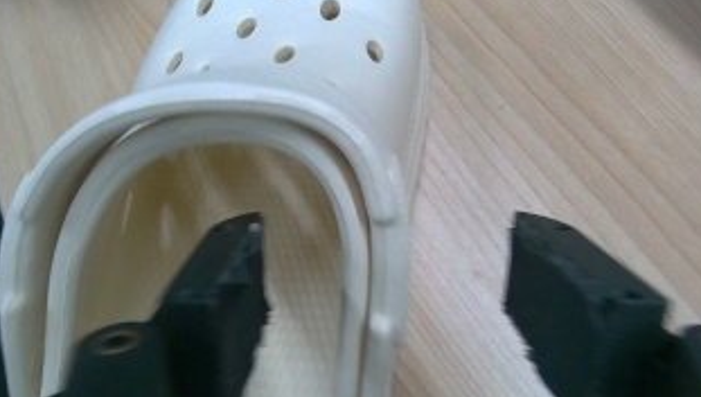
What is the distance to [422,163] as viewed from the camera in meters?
0.200

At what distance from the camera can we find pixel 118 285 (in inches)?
5.96

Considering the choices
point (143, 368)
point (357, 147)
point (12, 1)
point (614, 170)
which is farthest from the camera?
point (12, 1)

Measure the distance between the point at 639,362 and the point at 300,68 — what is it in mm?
106

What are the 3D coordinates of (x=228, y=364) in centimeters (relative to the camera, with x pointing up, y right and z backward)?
(-2.5, -1.8, -7.2)

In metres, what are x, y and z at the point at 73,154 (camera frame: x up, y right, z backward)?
(0.009, -0.056, -0.098)

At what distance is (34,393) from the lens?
10.5 centimetres

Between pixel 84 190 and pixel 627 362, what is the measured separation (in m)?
0.108

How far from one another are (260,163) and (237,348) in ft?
0.425

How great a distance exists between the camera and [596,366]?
0.071 meters

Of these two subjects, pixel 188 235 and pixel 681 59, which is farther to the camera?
pixel 681 59

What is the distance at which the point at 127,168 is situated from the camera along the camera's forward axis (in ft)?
0.342

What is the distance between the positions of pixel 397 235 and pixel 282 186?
11.2 cm

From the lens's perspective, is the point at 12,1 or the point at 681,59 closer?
the point at 681,59

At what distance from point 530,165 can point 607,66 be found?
0.196ft

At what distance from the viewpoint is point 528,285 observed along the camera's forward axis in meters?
0.090

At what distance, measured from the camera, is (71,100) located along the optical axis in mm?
237

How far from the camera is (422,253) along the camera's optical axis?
7.43 inches

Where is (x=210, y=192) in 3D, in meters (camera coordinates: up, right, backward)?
(0.002, -0.056, -0.195)

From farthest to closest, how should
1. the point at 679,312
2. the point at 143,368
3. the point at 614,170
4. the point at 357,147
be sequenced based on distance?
the point at 614,170 > the point at 679,312 > the point at 357,147 > the point at 143,368

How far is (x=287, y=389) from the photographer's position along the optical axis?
17.3 cm

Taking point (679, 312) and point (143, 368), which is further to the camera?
point (679, 312)

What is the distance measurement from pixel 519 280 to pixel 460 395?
91 mm
